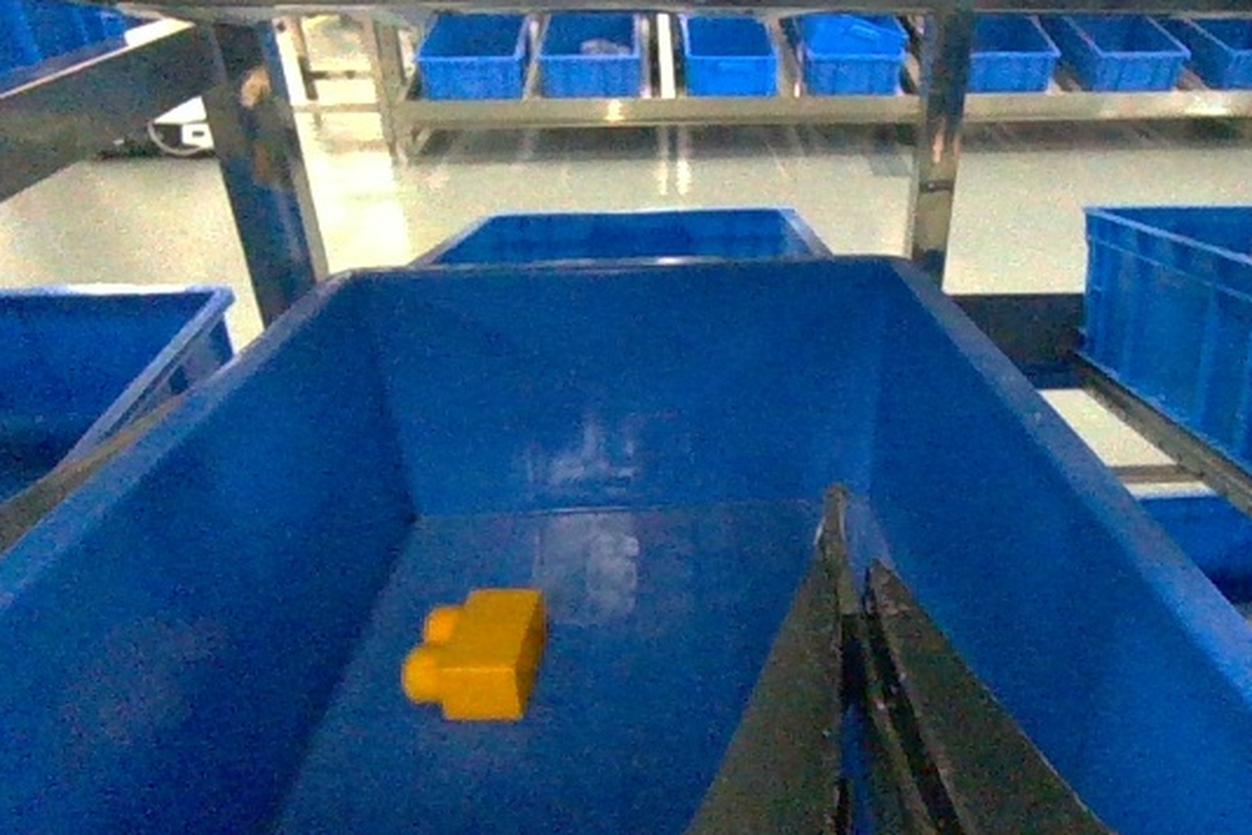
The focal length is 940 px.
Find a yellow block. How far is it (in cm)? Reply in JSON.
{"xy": [474, 653], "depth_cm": 45.4}
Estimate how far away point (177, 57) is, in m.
0.790
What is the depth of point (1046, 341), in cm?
105.5
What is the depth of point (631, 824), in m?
0.403
